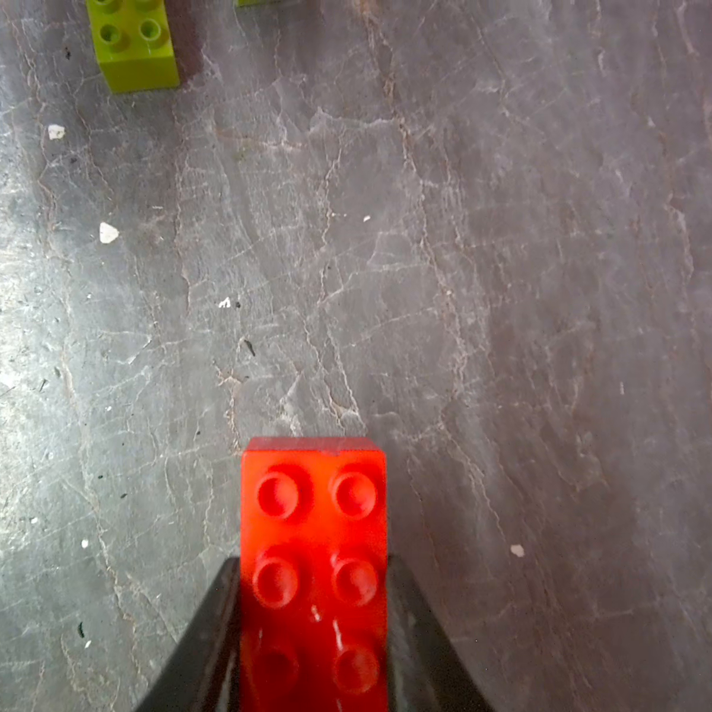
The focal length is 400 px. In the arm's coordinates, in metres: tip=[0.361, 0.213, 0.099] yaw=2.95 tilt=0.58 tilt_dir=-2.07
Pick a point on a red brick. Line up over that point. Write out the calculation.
Red brick: pixel (313, 555)
Spot straight below the gripper: (303, 576)
Error right in the picture ≈ 0.000 m
Error up in the picture ≈ 0.009 m
Picture right, in the arm's axes = (cos(yaw), sin(yaw)) = (cos(2.95), sin(2.95)) = (-0.982, 0.190)
Picture up, in the arm's axes = (-sin(yaw), cos(yaw)) = (-0.190, -0.982)
Move = error right * picture right + error up * picture up = 0.000 * (-0.982, 0.190) + 0.009 * (-0.190, -0.982) = (-0.002, -0.009) m
New position = tip + move = (0.361, 0.213) + (-0.002, -0.009) = (0.359, 0.204) m
Distance to move = sqrt((-0.002)^2 + (-0.009)^2) = 0.009 m
Lined up before moving (within 0.02 m)? 0.009 < 0.02, so yes
